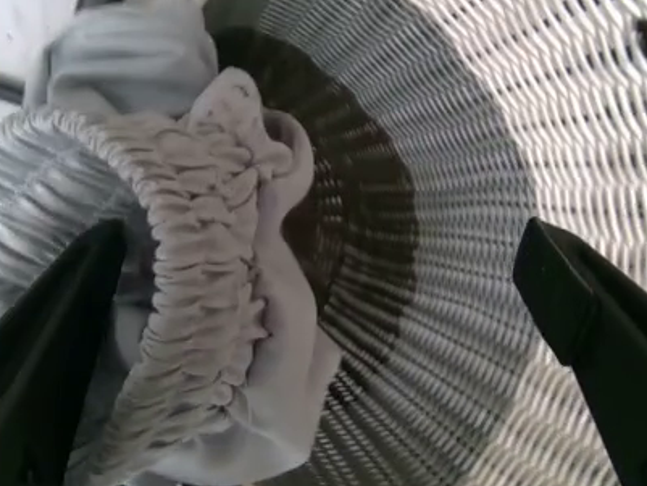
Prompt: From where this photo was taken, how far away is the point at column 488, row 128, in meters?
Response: Around 0.418 meters.

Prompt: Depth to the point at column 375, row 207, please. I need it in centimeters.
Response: Roughly 59.7 centimeters.

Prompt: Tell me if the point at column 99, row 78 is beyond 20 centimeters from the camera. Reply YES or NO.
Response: NO.

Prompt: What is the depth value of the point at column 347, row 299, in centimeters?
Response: The point at column 347, row 299 sits about 65.0 centimeters away.

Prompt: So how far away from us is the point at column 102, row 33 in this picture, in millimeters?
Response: Maybe 153 millimeters.

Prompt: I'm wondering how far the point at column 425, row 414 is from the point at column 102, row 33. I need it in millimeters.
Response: It comes to 454 millimeters.

